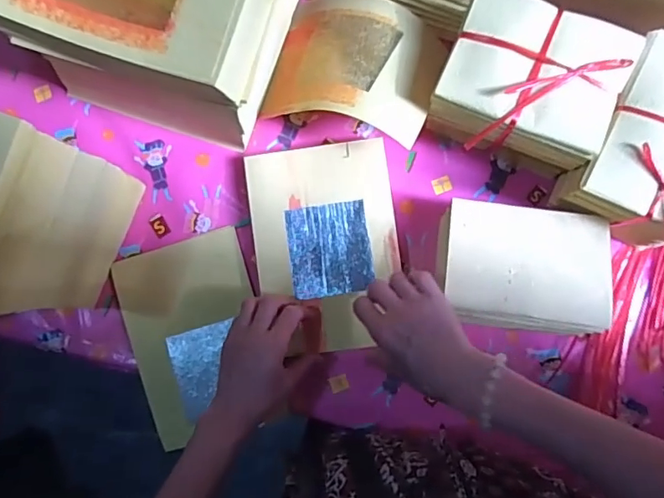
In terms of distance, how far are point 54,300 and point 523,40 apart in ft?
1.733

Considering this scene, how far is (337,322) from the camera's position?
0.564 metres

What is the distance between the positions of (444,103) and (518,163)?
0.494 ft

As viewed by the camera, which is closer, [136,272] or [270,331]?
[270,331]

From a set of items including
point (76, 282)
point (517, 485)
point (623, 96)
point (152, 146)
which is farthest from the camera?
point (152, 146)

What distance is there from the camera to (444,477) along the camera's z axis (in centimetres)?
42.8

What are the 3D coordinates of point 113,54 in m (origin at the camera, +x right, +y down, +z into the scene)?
(-0.172, -0.153, 0.398)

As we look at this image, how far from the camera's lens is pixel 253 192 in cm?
57.1

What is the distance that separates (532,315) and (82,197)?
0.456 meters

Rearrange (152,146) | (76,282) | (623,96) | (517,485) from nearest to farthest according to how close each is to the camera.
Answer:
(517,485) < (623,96) < (76,282) < (152,146)

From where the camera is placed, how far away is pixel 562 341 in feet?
1.865

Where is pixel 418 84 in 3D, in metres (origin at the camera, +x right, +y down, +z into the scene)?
(0.088, -0.167, 0.517)

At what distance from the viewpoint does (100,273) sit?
1.908ft

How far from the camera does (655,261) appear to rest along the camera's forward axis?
0.565m

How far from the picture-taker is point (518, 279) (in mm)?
501

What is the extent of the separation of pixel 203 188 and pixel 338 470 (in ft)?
1.132

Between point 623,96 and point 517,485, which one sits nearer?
point 517,485

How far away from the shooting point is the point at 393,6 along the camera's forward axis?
1.796ft

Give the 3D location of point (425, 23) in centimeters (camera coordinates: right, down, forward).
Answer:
(10.1, -24.4, 54.6)

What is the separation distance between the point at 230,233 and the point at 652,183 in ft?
1.420

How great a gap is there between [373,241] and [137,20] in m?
0.311

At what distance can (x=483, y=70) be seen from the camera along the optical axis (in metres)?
0.468

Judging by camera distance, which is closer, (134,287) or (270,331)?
(270,331)
